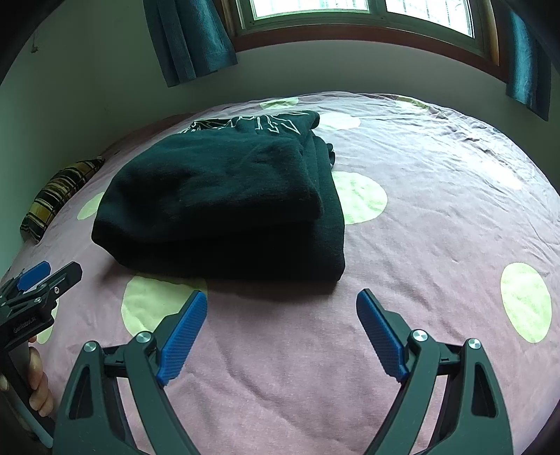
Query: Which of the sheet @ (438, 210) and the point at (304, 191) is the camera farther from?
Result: the sheet @ (438, 210)
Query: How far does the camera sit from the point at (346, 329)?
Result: about 14.4 cm
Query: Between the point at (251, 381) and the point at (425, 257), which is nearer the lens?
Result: the point at (251, 381)
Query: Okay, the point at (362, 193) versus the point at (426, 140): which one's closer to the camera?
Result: the point at (362, 193)
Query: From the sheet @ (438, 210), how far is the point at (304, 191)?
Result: about 18.4 cm
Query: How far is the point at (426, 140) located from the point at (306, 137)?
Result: about 29.6 cm
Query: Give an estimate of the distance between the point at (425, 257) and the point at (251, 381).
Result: about 18.4 cm
